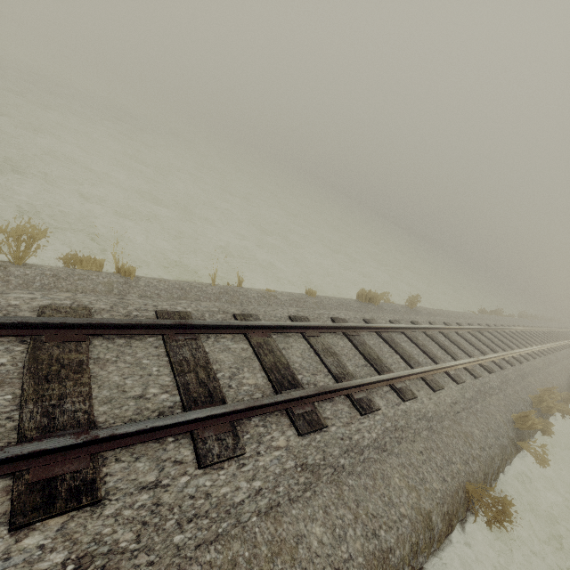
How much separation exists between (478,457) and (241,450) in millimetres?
5116

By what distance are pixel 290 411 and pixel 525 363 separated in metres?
13.3

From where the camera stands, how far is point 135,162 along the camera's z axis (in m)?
14.8

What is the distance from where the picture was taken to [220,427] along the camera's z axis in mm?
3350

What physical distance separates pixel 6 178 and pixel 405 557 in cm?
1204

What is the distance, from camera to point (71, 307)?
3.83 metres

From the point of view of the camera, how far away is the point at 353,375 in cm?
551

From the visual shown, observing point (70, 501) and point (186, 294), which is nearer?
point (70, 501)

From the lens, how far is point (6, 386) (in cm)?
276

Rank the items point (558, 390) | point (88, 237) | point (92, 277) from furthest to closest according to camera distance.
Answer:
1. point (558, 390)
2. point (88, 237)
3. point (92, 277)

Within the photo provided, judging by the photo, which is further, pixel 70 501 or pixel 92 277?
pixel 92 277

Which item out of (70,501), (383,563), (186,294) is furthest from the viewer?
(186,294)

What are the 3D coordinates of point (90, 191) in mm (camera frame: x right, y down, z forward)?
(-6663, -3217, 9758)

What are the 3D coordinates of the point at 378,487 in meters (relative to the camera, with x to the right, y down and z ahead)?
(1.29, 2.78, 3.90)

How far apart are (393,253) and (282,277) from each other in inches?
892

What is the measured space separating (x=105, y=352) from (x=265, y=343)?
8.05 feet

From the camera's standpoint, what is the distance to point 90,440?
2.51m

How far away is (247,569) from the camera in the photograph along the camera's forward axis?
8.39 feet

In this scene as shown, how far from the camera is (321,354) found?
560cm

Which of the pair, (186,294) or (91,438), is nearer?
(91,438)

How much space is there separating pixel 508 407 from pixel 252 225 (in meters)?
13.0

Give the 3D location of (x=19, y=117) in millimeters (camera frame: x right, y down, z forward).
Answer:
(-11398, -7198, 12219)

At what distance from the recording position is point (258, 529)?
9.36ft
